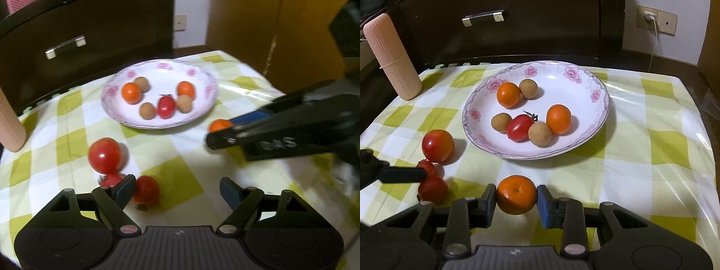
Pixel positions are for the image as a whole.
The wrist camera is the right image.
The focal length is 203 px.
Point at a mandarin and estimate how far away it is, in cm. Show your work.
Location: (516, 194)
Edges: (516, 175), (516, 215)
Size in pixels = 215 - 175 = 40 px
Physical size ≈ 2.9 cm
Distance from the camera = focal length · physical size / size in pixels = 203 · 2.9 / 40 = 14.7 cm
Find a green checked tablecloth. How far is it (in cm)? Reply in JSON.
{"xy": [656, 144], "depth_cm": 19.2}
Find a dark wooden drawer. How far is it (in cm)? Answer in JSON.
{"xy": [502, 3], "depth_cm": 32.4}
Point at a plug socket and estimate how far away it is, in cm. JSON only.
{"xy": [659, 20], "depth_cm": 50.1}
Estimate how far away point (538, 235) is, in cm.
17.2
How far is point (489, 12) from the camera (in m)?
0.340
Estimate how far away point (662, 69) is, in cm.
64.0
